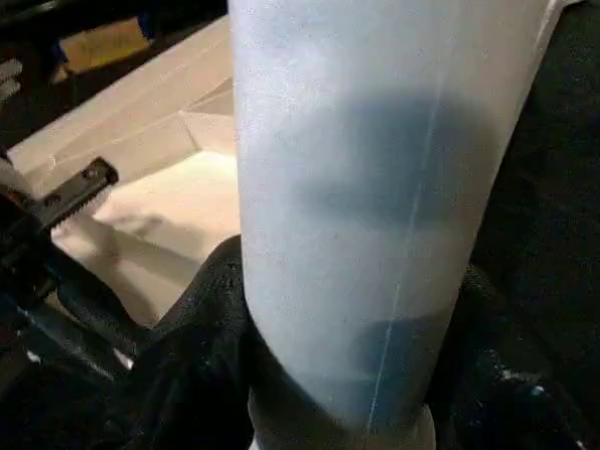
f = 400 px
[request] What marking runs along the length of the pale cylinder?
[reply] A thin, light line like a seam runs along it.
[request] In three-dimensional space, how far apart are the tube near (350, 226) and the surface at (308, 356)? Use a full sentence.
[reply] The actual distance between the tube near (350, 226) and the surface at (308, 356) is close to 25 millimetres.
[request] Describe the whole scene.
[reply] A whitish, cloudy cylinder with bluish dark shadows showing on it fills the middle of the view, with black gripper parts around its lower end. Behind it on the left is an open cream-colored box or tray, with a black toothed part in front of it. The rest of the surroundings are dark, apart from a small yellowish-brown object at the upper left.
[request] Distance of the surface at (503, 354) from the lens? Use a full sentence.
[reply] Along the camera's viewing axis, the surface at (503, 354) is 61 millimetres out.
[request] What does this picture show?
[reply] A close-up of a pale, translucent cylinder held between dark gripper fingers, with an open light-colored box or tray behind it.
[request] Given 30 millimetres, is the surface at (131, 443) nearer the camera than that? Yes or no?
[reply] No.
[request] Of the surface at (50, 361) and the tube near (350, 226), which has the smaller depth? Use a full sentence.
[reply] In the comparison between the surface at (50, 361) and the tube near (350, 226), the closer to the camera is the tube near (350, 226).
